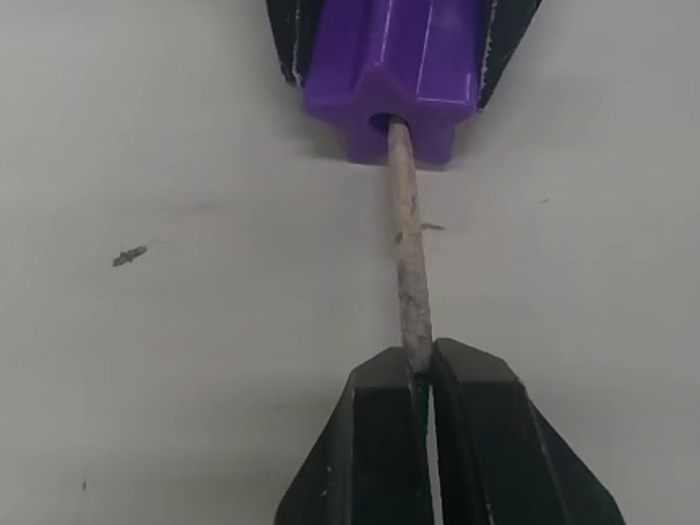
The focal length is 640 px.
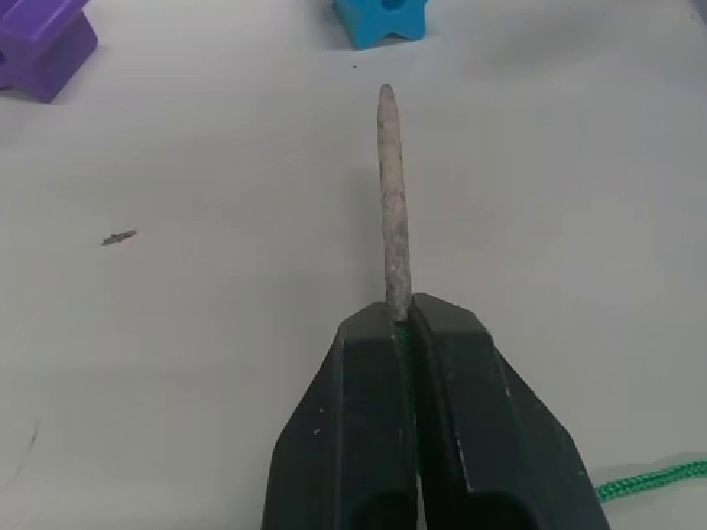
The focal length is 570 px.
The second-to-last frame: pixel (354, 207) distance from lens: 5.3 in
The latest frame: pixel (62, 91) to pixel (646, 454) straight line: 6.6 in
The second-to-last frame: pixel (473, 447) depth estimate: 2.6 in
